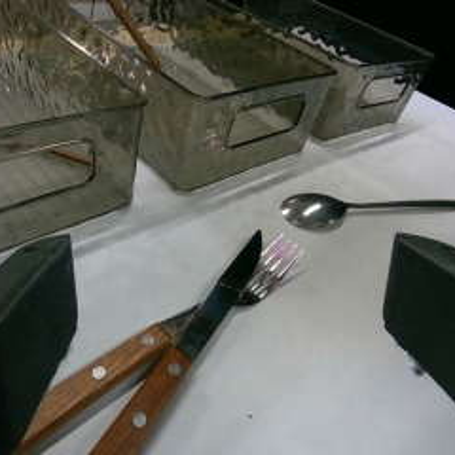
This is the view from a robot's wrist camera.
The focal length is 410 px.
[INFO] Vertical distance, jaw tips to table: 11 centimetres
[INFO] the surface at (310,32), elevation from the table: 4 centimetres
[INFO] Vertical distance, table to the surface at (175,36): 2 centimetres
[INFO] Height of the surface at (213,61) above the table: 2 centimetres
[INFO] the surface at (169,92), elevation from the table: 7 centimetres
